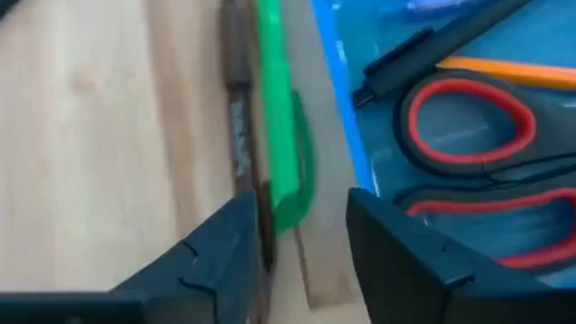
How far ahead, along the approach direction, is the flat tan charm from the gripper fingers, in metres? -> No flat tan charm in view, so I can't say.
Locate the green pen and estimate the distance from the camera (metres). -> [277, 95], 0.153 m
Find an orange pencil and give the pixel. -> [564, 75]
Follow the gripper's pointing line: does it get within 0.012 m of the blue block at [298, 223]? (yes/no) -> I don't see a blue block.
